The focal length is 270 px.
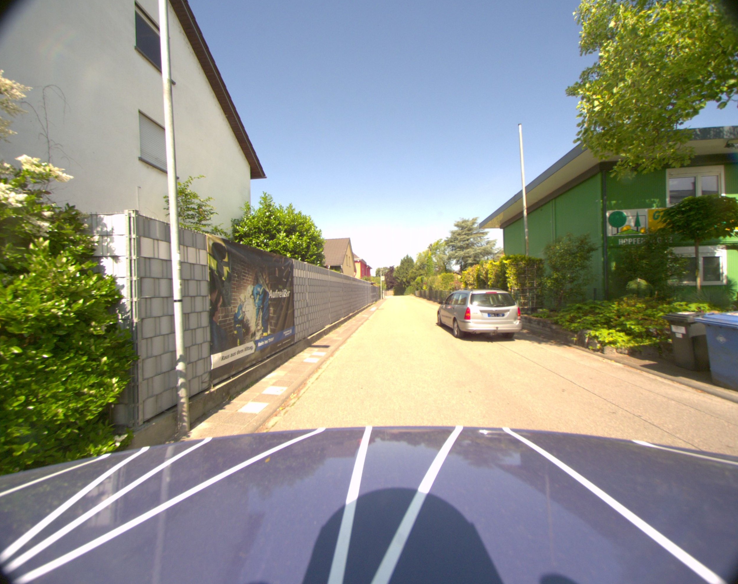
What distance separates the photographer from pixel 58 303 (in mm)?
1920

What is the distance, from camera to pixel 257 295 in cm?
483

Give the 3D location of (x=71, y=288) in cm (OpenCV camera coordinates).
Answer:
(-218, -2, 197)

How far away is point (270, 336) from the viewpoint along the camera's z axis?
5.22 meters

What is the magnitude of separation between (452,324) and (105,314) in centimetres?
793

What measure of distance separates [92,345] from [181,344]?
3.18ft

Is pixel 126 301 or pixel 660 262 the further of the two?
pixel 660 262

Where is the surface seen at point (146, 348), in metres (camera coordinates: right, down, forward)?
(-2.26, 0.57, 2.71)

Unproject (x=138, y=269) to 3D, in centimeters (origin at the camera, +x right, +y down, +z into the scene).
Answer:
(-226, -22, 262)

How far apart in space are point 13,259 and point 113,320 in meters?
0.75

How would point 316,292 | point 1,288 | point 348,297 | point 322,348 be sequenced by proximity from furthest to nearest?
1. point 348,297
2. point 316,292
3. point 322,348
4. point 1,288

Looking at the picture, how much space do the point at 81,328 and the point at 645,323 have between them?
9.54 metres

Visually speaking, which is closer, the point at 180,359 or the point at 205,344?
the point at 180,359

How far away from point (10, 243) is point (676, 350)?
27.8ft

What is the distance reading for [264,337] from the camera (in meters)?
5.03

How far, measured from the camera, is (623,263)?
355 inches

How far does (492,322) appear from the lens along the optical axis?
6464 mm

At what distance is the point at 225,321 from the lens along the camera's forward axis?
3.93 m

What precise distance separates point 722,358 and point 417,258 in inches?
2736

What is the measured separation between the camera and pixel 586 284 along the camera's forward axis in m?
8.94

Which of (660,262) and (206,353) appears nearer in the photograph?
(206,353)

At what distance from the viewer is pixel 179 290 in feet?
10.2

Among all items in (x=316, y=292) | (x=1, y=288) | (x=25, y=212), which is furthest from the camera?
(x=316, y=292)
